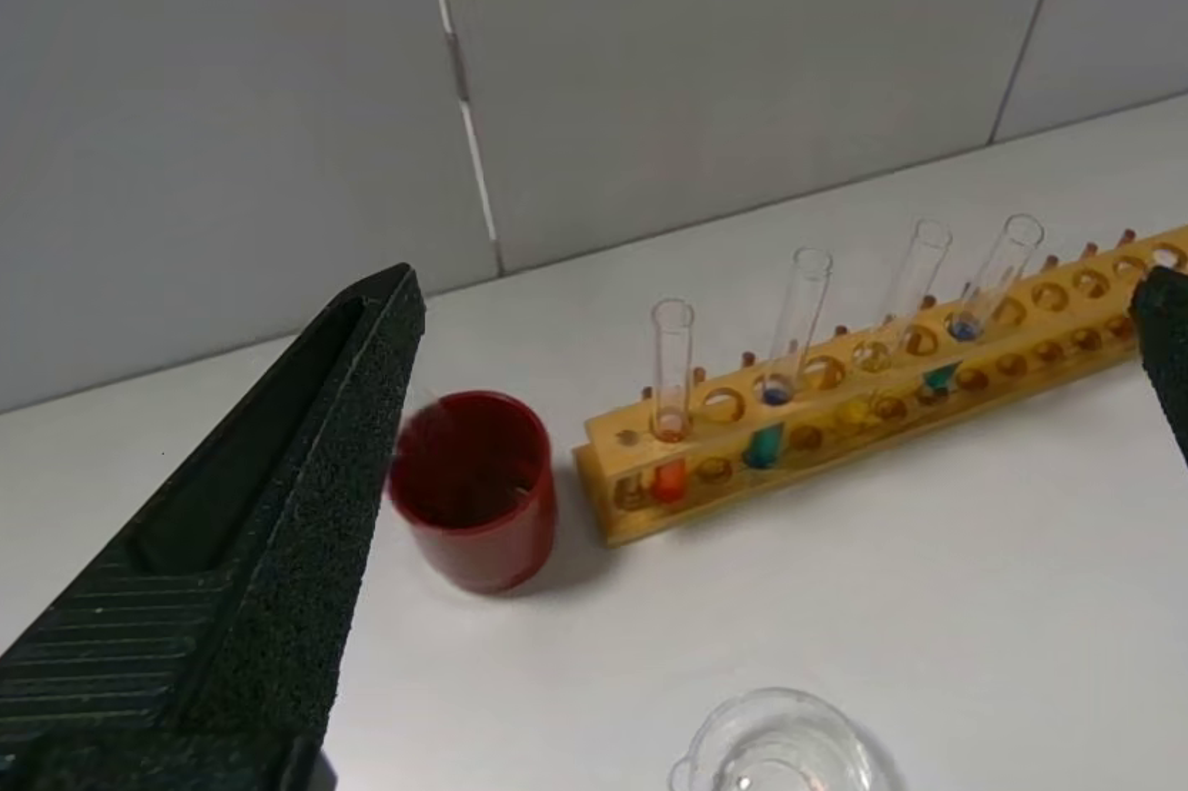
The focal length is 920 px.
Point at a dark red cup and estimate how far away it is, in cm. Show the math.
Location: (471, 488)
Edges: (462, 392), (481, 593)
Apparent size = sqrt((481 - 462)^2 + (593 - 392)^2) = 202 px
True size: about 10.6 cm
Depth = focal length * true size / apparent size = 920 * 10.6 / 202 = 48.3 cm
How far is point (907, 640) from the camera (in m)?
0.492
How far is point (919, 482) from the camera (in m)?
0.552
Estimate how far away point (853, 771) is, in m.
0.449
